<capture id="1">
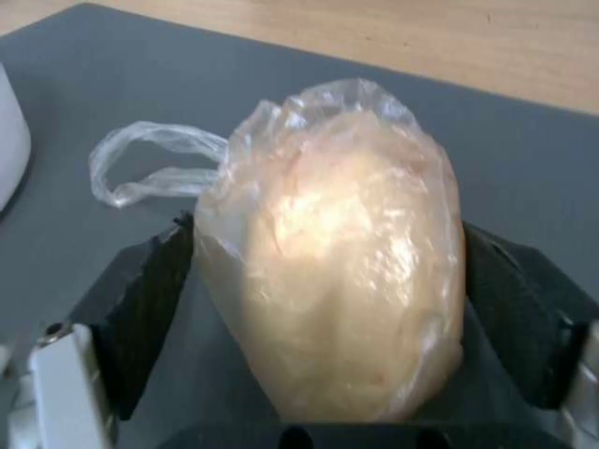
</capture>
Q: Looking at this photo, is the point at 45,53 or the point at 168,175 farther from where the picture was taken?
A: The point at 45,53.
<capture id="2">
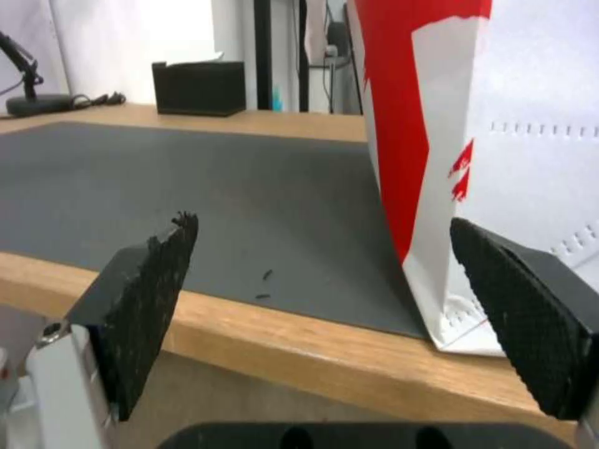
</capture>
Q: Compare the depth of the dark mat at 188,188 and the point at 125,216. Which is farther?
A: The dark mat at 188,188.
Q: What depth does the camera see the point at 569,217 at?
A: 169 mm.
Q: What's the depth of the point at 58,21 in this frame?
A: 935 mm.
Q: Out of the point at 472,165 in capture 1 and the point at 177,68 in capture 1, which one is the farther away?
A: The point at 177,68 in capture 1.
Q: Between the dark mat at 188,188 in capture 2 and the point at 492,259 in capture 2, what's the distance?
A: 348 mm.
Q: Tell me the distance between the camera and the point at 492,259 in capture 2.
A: 100 mm.
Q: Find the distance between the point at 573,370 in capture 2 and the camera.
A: 74 mm.
